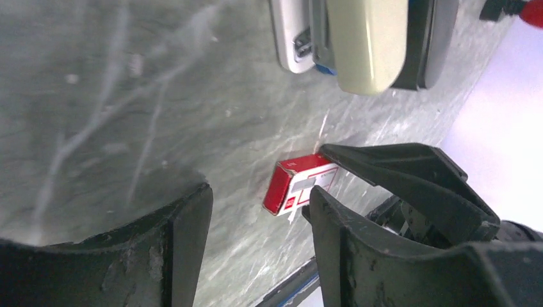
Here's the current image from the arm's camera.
**Question:** Which way to the small red-and-white box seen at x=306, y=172 from the tool tip, left or right?
**Answer:** Right, judging by the image.

**Question:** Quick check: fingertips to the small red-and-white box, along the approach axis, how far?
**Answer:** That'd be 3.4 centimetres.

